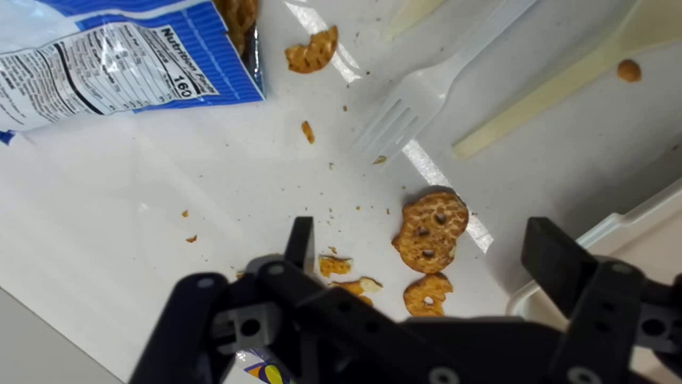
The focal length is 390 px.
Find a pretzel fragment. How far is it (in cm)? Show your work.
Location: (313, 52)
Edge pixels: (288, 64), (337, 43)
Size in the image = sqrt((337 - 288)^2 + (64 - 43)^2) = 53 px
True size ≈ 2.9 cm
Distance = focal length * true size / size in the image = 390 * 2.9 / 53 = 21.3 cm
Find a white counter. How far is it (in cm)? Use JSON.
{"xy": [132, 182], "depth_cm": 26.3}
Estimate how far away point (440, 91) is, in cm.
21.1
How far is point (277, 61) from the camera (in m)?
0.217
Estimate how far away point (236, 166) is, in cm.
24.8
